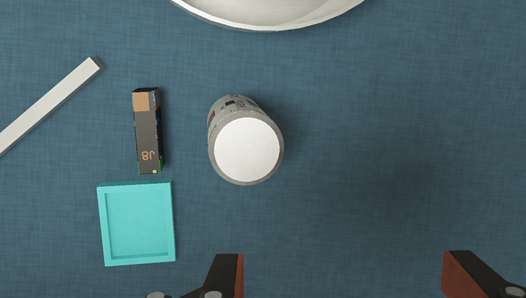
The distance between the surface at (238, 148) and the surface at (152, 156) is 0.117 metres.
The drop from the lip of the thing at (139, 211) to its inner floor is 0.008 metres.
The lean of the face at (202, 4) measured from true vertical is 90 degrees.
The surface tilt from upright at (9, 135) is 90 degrees.
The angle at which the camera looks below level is 76 degrees.
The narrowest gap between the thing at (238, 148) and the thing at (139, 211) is 0.058 metres.
